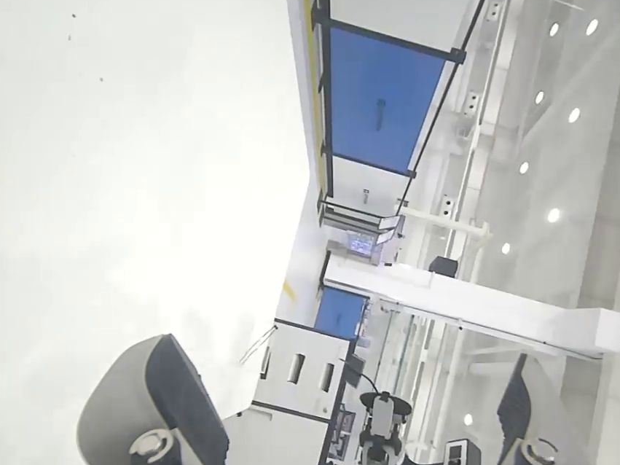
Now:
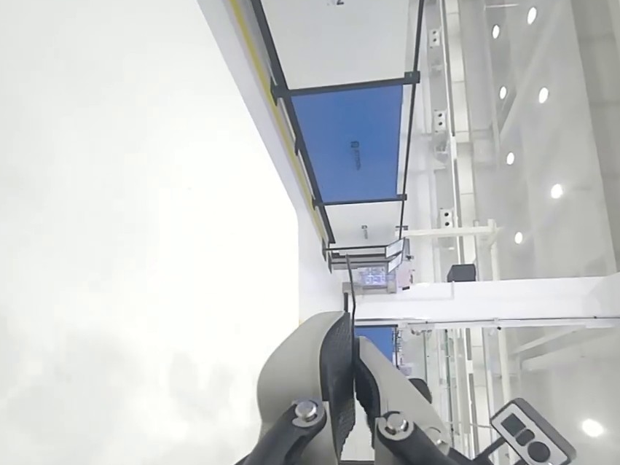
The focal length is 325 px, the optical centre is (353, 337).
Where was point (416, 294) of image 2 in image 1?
[396, 273]
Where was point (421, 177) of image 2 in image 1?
[436, 156]
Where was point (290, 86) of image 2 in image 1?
[333, 15]
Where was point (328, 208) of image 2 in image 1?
[335, 160]
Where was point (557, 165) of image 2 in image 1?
[562, 191]
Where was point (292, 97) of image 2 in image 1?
[332, 28]
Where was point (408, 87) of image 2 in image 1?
[450, 64]
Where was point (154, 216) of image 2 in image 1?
[198, 172]
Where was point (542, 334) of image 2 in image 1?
[495, 345]
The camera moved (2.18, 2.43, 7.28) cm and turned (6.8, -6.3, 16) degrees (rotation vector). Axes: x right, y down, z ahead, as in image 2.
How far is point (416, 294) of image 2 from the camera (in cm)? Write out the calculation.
In image 1: (396, 273)
Lens distortion: small
Without the rotation = (396, 273) rotated by (-6.8, 6.3, -16) degrees = (417, 297)
Parallax in y = 297 - 294 = 3 px, too small to triangulate
Depth by eye: about 416.0 cm
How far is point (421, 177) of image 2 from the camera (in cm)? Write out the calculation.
In image 1: (436, 156)
Lens distortion: small
Without the rotation = (436, 156) rotated by (-6.8, 6.3, -16) degrees = (422, 180)
Parallax in y = 180 - 177 = 3 px, too small to triangulate
Depth by eye: about 563.9 cm
